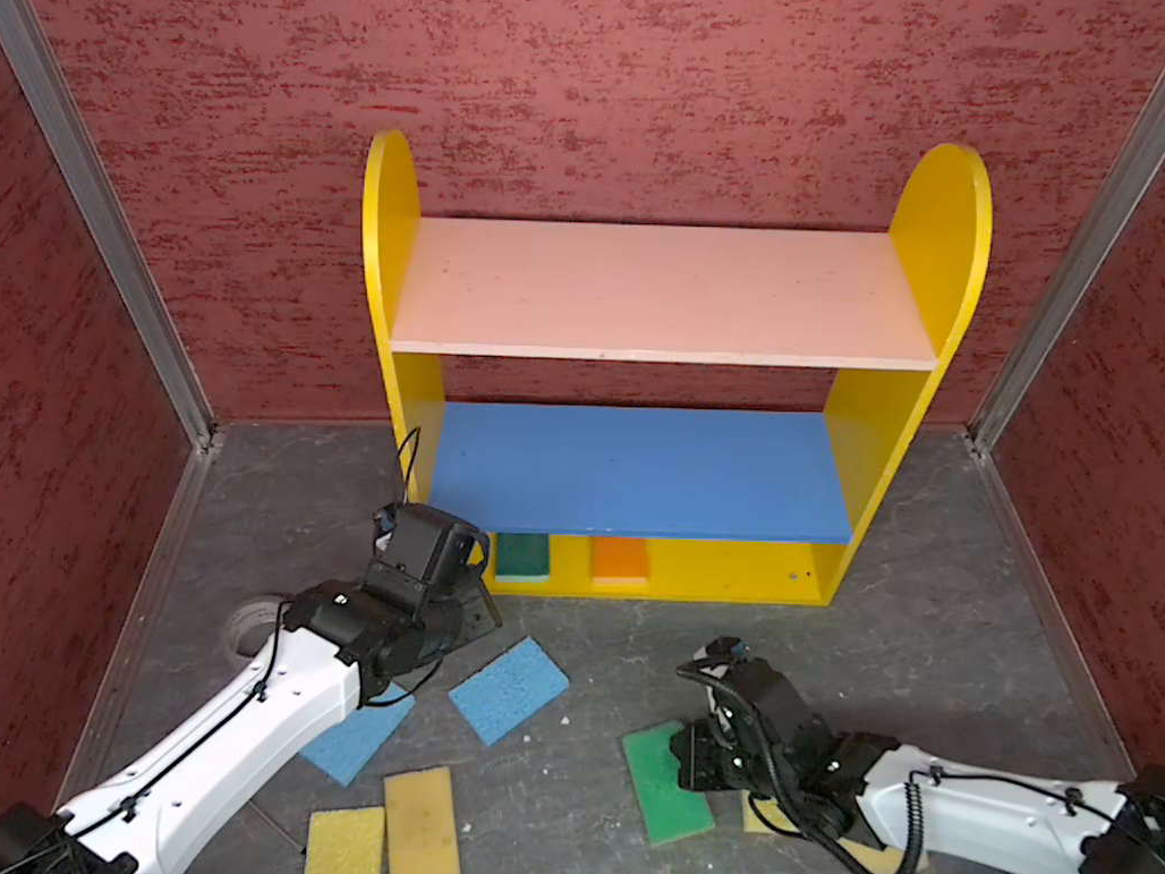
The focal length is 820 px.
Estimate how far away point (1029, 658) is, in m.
1.007
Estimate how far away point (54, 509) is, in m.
0.914
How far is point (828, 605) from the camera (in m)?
1.039
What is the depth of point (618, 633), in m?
1.017
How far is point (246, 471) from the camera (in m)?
1.186
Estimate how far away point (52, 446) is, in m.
0.916
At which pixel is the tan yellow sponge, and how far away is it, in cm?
(419, 807), 85.8 cm
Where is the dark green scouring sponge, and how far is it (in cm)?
(523, 558), 105.6 cm
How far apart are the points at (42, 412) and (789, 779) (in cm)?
84.6
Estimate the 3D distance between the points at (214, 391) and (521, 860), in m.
0.814
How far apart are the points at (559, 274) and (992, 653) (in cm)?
69.7
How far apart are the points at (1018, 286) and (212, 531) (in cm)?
113.4
